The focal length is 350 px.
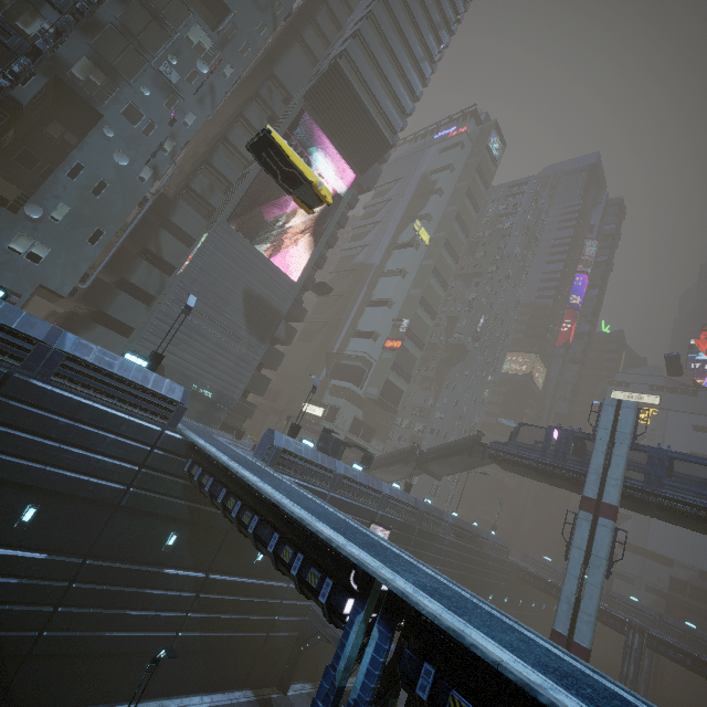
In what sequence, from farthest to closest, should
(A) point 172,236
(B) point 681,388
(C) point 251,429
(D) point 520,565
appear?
1. (B) point 681,388
2. (C) point 251,429
3. (D) point 520,565
4. (A) point 172,236

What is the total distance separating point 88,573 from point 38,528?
2.97m

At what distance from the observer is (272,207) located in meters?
53.1

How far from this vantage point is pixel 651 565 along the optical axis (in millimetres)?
68938

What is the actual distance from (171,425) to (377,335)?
40243 mm

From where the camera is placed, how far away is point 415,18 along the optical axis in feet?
126

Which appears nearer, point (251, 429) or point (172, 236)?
point (172, 236)

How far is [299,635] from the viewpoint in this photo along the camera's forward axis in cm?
2308

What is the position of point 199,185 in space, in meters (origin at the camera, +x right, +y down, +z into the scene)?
(-13.23, -14.47, 30.36)

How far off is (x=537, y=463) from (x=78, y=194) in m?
40.3

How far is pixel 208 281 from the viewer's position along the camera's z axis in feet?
93.6

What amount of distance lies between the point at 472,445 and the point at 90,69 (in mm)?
41789

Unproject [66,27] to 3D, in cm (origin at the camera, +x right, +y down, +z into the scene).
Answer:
(-1711, -1948, 2109)

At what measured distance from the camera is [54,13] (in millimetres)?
22359

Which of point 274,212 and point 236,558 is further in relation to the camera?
point 274,212

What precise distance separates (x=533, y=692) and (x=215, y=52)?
40.8 metres

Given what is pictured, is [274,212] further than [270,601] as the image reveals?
Yes

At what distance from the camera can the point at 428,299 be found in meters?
58.5

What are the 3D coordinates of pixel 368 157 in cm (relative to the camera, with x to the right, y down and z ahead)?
(159, -2085, 3759)

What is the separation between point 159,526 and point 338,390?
39230 mm

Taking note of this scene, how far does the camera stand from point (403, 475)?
42.2 m

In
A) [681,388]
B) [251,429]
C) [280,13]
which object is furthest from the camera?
[681,388]

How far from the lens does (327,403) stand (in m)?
52.9
